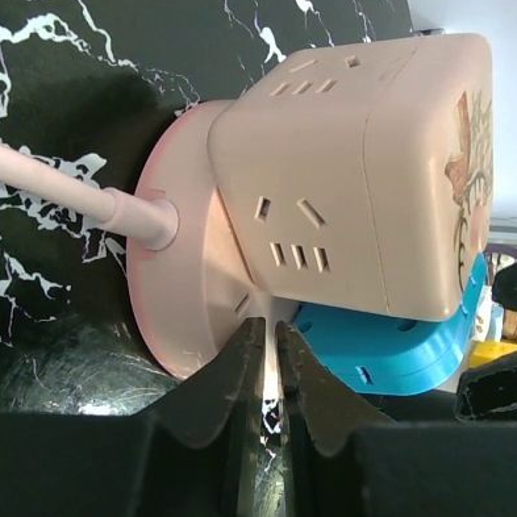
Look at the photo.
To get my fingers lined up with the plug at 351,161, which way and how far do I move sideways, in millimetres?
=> 18 mm right
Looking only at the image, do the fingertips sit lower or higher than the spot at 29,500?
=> higher
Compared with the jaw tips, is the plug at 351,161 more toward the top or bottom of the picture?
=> top
